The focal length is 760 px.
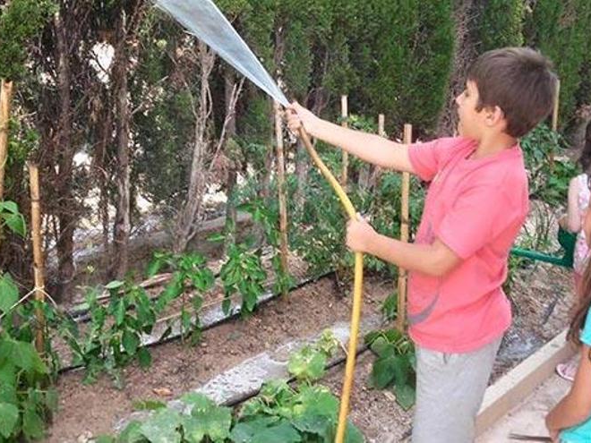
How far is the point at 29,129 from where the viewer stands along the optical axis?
3.55 metres

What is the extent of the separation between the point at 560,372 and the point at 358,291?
2.03m

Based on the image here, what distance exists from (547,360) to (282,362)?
4.53 ft

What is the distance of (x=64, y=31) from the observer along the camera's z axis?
3.62 metres

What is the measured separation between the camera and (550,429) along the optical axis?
2.04m

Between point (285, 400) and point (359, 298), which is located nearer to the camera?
point (359, 298)

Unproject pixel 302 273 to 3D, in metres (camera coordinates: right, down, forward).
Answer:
(0.04, 0.31, 4.50)

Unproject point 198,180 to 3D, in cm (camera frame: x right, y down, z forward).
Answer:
(-56, -24, 438)

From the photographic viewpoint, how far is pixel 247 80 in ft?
15.3

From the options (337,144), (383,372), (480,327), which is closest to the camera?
(480,327)

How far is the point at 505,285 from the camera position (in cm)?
392

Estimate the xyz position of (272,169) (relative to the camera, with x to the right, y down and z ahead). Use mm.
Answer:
(-145, -330, 4833)

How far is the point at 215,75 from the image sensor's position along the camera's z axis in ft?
15.0

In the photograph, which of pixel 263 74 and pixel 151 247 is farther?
pixel 151 247

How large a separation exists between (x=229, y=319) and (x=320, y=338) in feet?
1.61

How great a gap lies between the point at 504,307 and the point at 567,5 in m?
6.64

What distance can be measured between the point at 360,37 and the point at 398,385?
2.84 metres

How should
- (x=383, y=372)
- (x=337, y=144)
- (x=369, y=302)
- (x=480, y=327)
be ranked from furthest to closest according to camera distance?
(x=369, y=302)
(x=383, y=372)
(x=337, y=144)
(x=480, y=327)

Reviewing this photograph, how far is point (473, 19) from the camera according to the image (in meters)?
6.83

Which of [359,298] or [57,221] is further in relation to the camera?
[57,221]

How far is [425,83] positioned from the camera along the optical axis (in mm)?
6071

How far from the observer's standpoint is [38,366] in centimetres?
259

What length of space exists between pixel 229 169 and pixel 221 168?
2.8 inches
